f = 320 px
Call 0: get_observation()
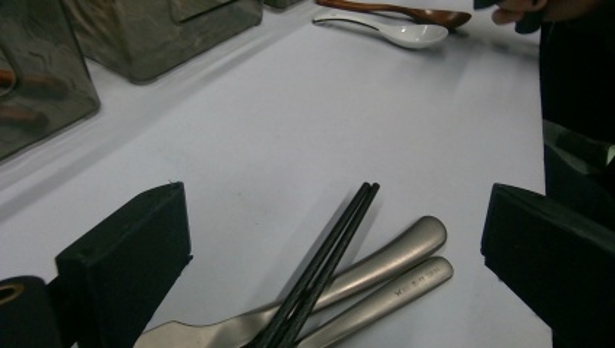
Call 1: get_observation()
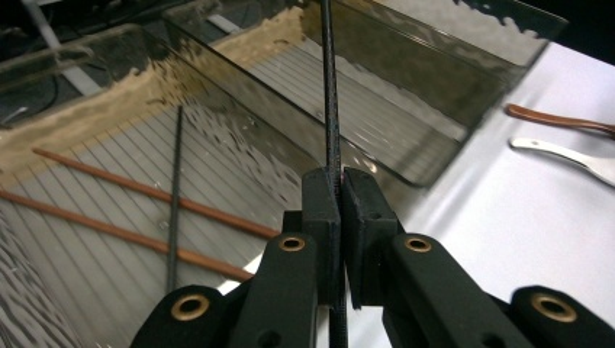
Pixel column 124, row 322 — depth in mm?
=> 188 mm
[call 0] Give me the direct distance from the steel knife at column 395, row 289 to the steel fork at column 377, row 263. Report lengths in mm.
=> 14 mm
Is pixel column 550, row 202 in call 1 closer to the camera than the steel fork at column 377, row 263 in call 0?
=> no
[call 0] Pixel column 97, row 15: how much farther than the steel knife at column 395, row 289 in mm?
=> 43 mm
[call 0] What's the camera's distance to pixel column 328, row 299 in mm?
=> 136 mm
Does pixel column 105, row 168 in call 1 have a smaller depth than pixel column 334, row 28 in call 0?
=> yes
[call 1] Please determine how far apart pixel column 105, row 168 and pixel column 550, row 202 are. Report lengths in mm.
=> 384 mm
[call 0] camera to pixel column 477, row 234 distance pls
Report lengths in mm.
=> 179 mm
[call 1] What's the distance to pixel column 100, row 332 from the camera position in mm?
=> 184 mm
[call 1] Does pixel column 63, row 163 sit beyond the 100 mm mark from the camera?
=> yes
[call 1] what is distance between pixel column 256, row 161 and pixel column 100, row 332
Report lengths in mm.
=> 143 mm
